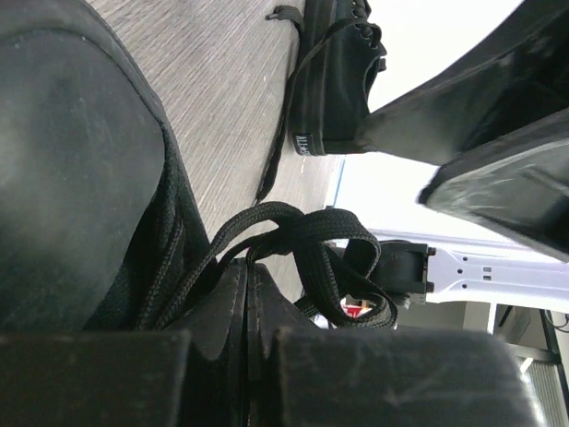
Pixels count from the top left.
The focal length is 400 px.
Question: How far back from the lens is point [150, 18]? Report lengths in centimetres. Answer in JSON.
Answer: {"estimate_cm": 14.5}

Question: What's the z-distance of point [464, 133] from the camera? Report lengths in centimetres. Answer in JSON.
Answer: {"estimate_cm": 18.5}

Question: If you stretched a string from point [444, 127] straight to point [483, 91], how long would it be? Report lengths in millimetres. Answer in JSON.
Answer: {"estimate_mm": 20}

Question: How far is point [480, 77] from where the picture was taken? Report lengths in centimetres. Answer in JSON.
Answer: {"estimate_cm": 16.7}

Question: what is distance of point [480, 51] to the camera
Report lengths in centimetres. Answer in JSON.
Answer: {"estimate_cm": 17.2}

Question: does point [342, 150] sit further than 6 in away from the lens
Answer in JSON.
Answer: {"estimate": true}

